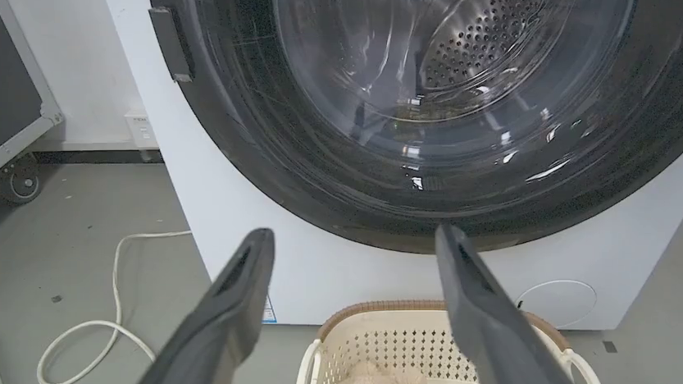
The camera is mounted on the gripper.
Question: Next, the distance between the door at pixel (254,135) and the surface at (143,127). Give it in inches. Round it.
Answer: About 32 in, straight-line.

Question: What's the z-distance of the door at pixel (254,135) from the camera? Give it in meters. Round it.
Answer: Its depth is about 0.40 m.

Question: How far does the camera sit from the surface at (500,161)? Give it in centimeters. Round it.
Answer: The surface at (500,161) sits about 40 cm away.

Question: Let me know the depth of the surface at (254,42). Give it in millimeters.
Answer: Approximately 375 mm.

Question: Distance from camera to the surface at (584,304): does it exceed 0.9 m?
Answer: No

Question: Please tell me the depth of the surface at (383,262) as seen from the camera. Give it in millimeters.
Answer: 521 mm.

